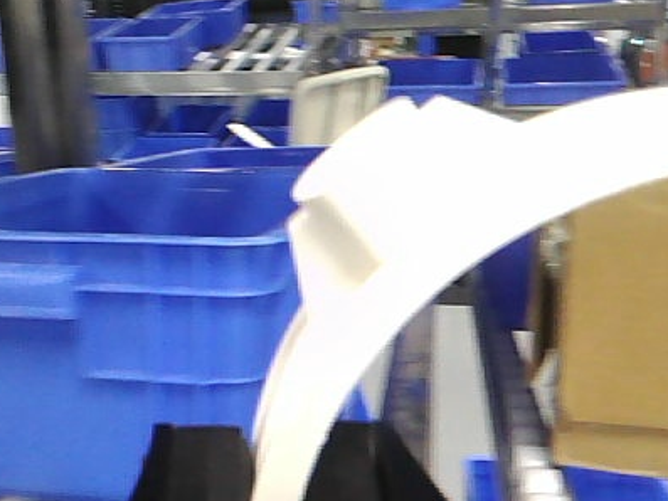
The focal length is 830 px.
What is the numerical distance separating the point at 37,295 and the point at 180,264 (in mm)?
74

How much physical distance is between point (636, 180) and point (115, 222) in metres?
0.772

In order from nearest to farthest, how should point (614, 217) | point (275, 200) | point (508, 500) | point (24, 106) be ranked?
point (614, 217), point (508, 500), point (275, 200), point (24, 106)

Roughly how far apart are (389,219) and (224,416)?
328 mm

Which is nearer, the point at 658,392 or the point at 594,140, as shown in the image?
the point at 594,140

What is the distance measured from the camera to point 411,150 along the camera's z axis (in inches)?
4.76

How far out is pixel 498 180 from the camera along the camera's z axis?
0.351 ft

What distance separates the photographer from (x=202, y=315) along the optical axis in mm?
402

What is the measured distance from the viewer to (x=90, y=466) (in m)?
0.435

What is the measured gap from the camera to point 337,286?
11.4 cm

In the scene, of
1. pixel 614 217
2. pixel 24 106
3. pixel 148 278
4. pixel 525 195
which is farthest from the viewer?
pixel 24 106

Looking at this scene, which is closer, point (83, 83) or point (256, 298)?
point (256, 298)

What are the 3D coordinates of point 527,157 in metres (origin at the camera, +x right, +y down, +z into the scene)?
(0.024, -0.012, 0.107)

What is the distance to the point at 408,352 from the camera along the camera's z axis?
2.462 feet

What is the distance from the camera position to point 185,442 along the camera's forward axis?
11.1 cm

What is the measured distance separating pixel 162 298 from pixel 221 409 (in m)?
0.065

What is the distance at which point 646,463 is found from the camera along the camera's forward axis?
19.81 inches

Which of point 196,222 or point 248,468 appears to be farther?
point 196,222

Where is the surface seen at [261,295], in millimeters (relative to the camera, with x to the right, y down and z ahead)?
(-35, 22, 401)

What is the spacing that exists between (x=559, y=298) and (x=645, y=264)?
63 mm

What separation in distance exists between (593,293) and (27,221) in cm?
50.6

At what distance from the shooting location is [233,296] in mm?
396

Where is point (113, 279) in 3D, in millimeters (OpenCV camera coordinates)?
(-108, 15, 403)
